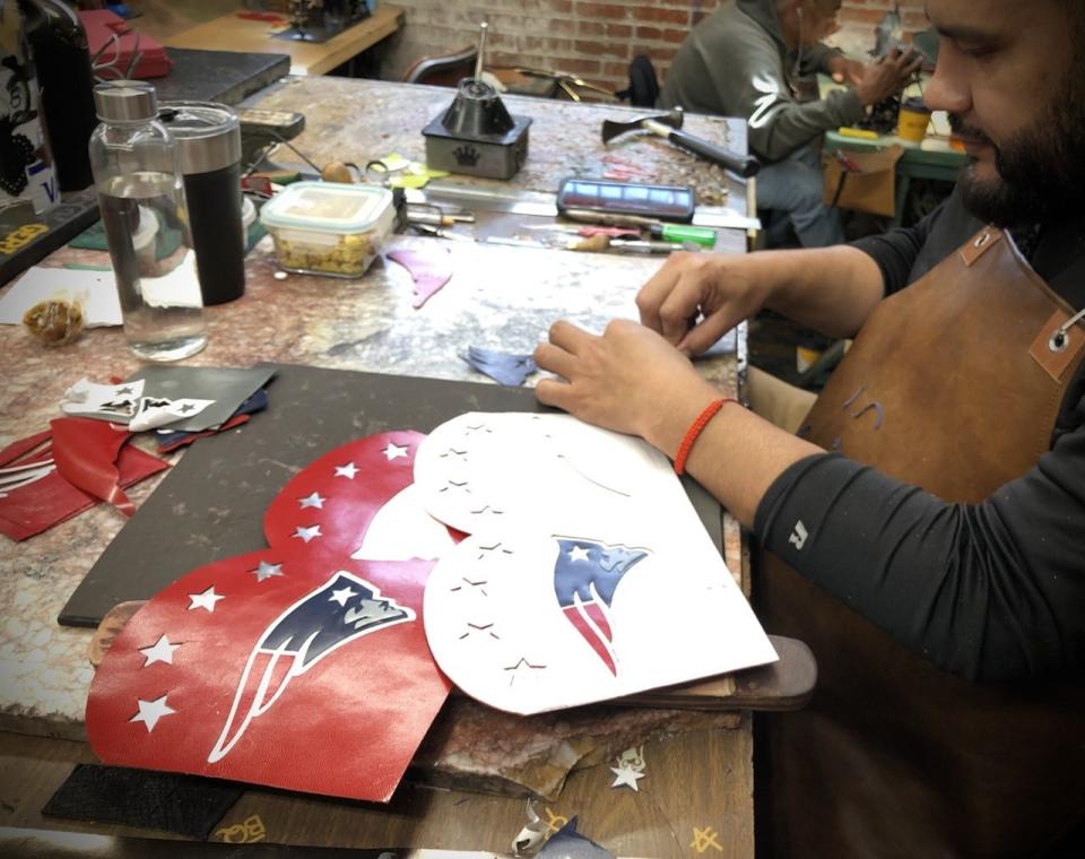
Operator: What is the distance between the camera and the black tumbler (centimetres)? Answer in JSON.
Robot: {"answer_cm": 117.4}
Operator: Please report the distance between the lens and the red leather piece at (286, 649). Answer in centimetres. Answer in JSON.
Robot: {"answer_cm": 83.0}
Operator: Find out if pixel (474, 272) is farther than 300 cm from the camera
Answer in JSON.
Robot: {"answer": false}
Operator: Now find how far the red leather piece at (286, 649) is from pixel (462, 171). Answer in centimetres. Answer in JSON.
Robot: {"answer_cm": 86.5}
Operator: Give the depth of the black cutting mat relative to the camera. Answer in centimetres. Answer in JSON.
Robot: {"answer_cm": 98.7}
